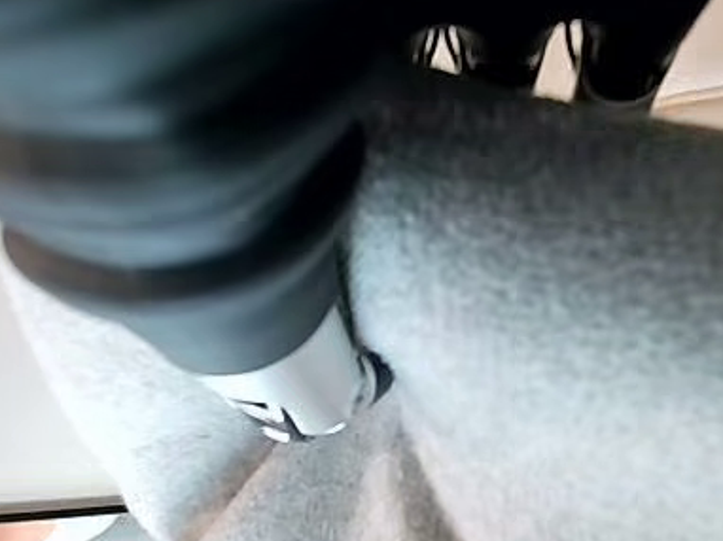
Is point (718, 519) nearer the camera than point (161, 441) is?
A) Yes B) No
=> A
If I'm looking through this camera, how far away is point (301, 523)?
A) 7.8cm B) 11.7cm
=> B
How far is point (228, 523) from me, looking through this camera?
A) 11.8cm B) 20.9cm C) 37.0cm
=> A
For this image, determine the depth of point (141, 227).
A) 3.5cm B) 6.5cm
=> B
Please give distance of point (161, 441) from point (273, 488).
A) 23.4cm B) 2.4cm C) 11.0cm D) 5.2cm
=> B
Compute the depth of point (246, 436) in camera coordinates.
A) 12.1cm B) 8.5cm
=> A
